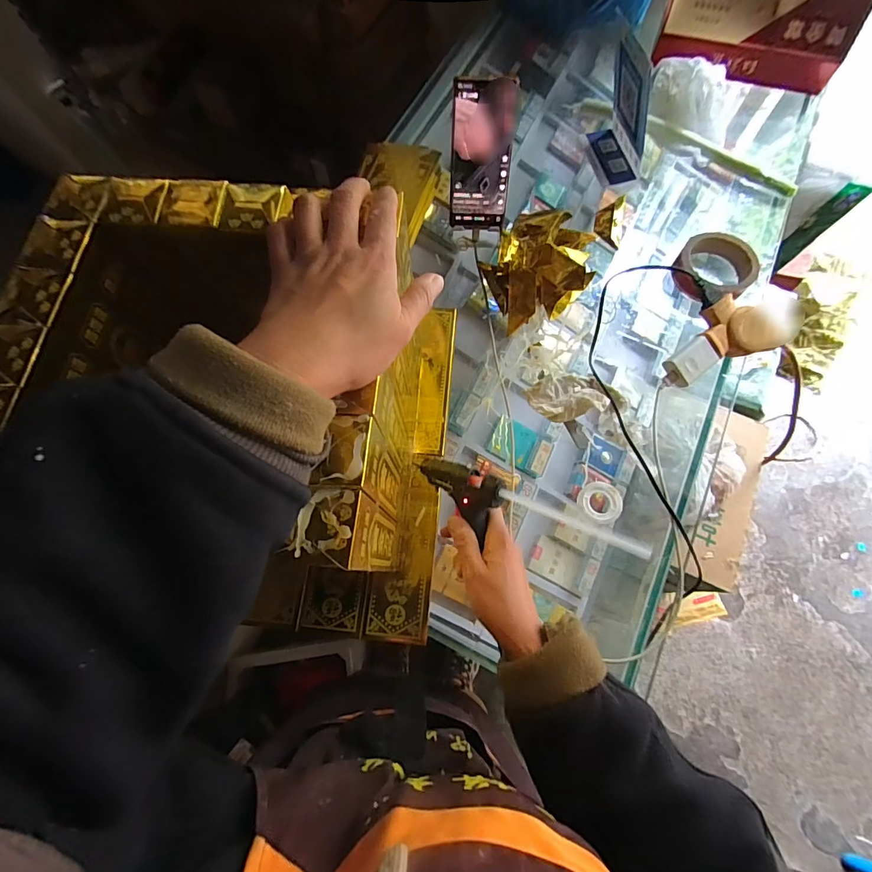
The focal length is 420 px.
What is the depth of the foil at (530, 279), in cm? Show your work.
Edges: (592, 233), (506, 332)
Real size across the line of sight ≈ 17.8 cm
Size in the image = √((592 - 506)² + (332 - 233)²) = 131 px
Distance = focal length × real size / size in the image = 420 × 17.8 / 131 = 57.1 cm
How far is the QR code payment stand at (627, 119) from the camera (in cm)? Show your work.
Edges: (627, 33), (611, 187)
Real size across the line of sight ≈ 22.3 cm
Size in the image = √((627 - 611)² + (187 - 33)²) = 155 px
Distance = focal length × real size / size in the image = 420 × 22.3 / 155 = 60.4 cm
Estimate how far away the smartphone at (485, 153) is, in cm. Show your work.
Edges: (486, 78), (481, 229)
Real size across the line of sight ≈ 19.1 cm
Size in the image = √((486 - 481)² + (229 - 78)²) = 151 px
Distance = focal length × real size / size in the image = 420 × 19.1 / 151 = 53.1 cm
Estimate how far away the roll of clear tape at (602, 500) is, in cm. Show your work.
Edges: (576, 502), (623, 502)
Real size across the line of sight ≈ 5.4 cm
Size in the image = 623 - 576 = 47 px
Distance = focal length × real size / size in the image = 420 × 5.4 / 47 = 48.3 cm
